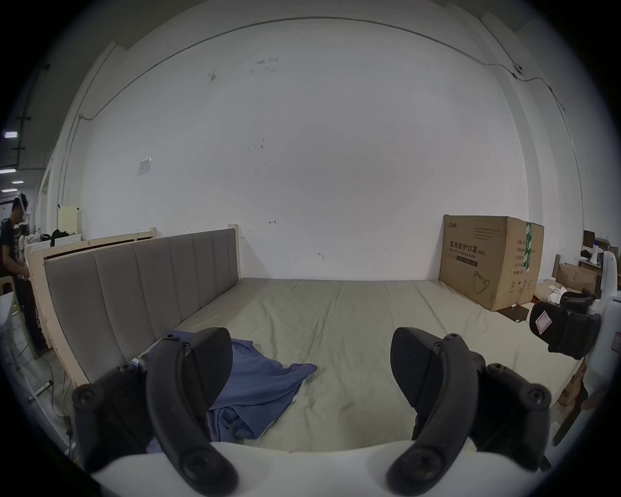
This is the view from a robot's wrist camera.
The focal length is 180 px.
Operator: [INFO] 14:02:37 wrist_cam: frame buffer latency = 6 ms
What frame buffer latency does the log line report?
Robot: The log line reports a frame buffer latency of 6 ms.
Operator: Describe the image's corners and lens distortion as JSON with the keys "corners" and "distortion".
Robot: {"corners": "black", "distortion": "fisheye"}
Operator: Give the depth of the spot at column 258, row 387 relative to the camera. Use centimeters. Leave out the unit.
Robot: 35.1
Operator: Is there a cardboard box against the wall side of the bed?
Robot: Yes, on the right.
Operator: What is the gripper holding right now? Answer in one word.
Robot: Nothing
Operator: Measure the surface at column 373, row 132 to the spot at column 258, row 387, straight line. Use centimeters. Leave out the unit.
Robot: 146.6
